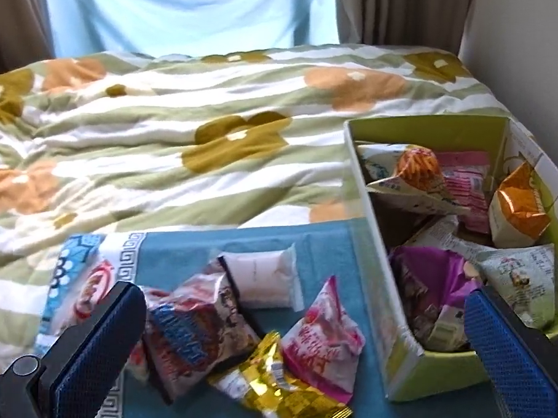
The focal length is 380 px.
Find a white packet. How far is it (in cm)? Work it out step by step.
Pixel: (260, 279)
Edges: (258, 252), (263, 309)
Apparent size = sqrt((263 - 258)^2 + (309 - 252)^2) = 57 px
Actual size: about 6.3 cm
Distance from the camera = focal length * actual size / apparent size = 380 * 6.3 / 57 = 42.0 cm
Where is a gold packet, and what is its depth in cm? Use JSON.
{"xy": [288, 402], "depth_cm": 27.6}
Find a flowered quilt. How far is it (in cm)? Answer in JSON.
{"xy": [160, 147], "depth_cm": 90.0}
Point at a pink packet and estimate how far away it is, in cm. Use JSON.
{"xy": [321, 344], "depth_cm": 32.4}
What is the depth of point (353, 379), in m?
0.322
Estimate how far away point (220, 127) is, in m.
0.925
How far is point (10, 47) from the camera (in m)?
1.077
